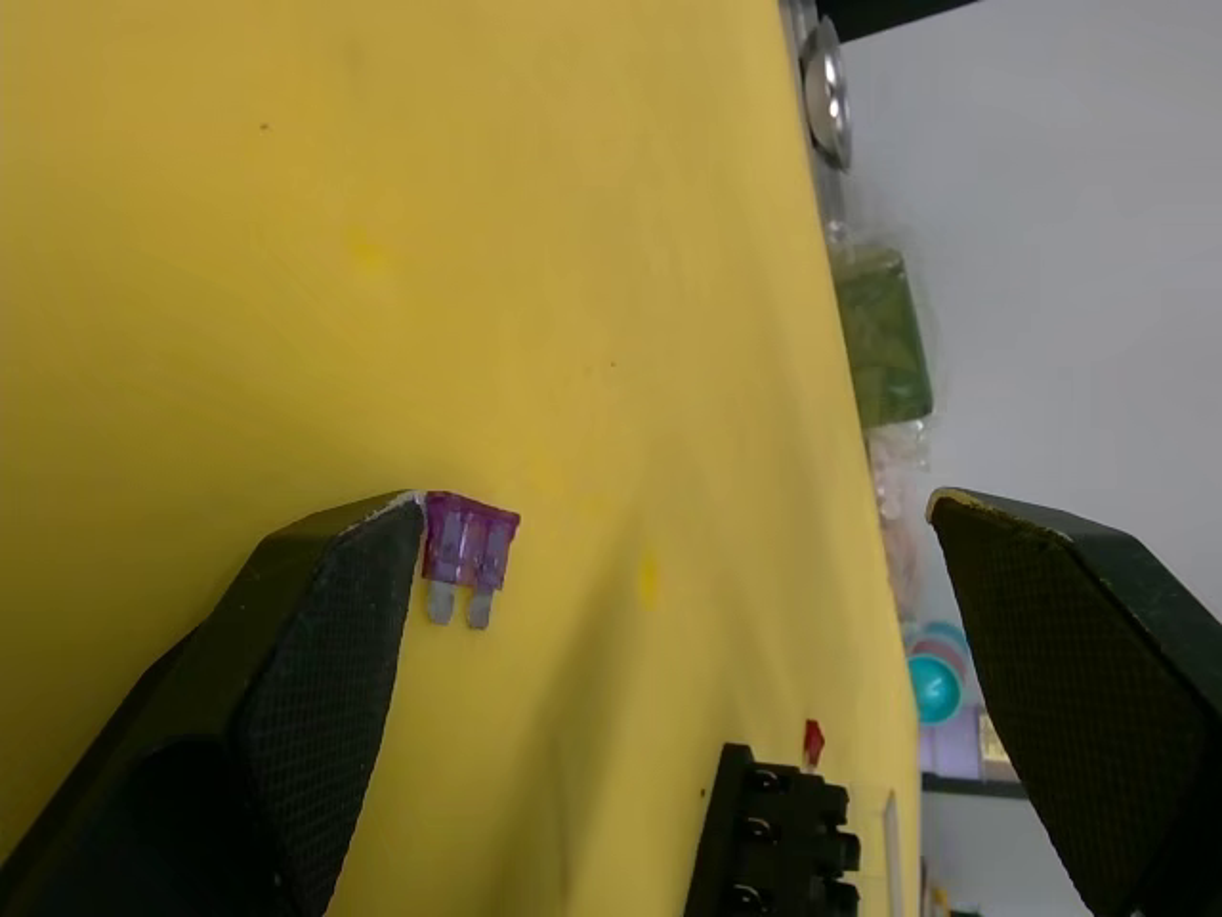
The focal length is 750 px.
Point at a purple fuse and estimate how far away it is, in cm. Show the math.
Pixel: (468, 539)
Endpoints: (442, 624), (474, 501)
Apparent size = sqrt((474 - 442)^2 + (624 - 501)^2) = 127 px
Physical size: about 1.9 cm
Depth = focal length * physical size / apparent size = 750 * 1.9 / 127 = 11.2 cm
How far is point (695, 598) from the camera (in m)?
0.209
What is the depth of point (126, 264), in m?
0.075
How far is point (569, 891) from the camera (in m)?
0.135
